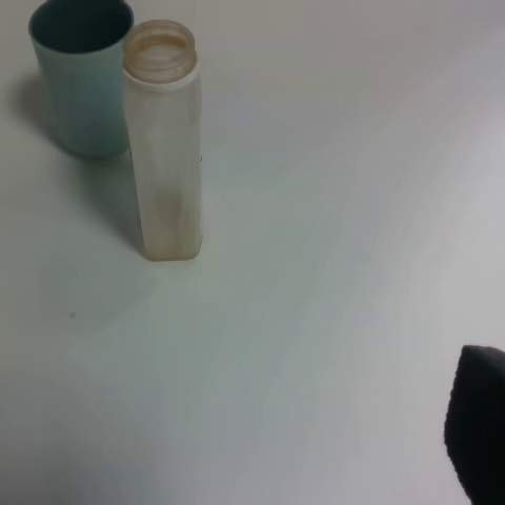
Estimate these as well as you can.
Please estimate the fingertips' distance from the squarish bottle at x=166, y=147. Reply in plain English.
The straight-line distance between the gripper tips and the squarish bottle at x=166, y=147 is 9.0 inches.
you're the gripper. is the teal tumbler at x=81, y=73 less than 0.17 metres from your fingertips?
no
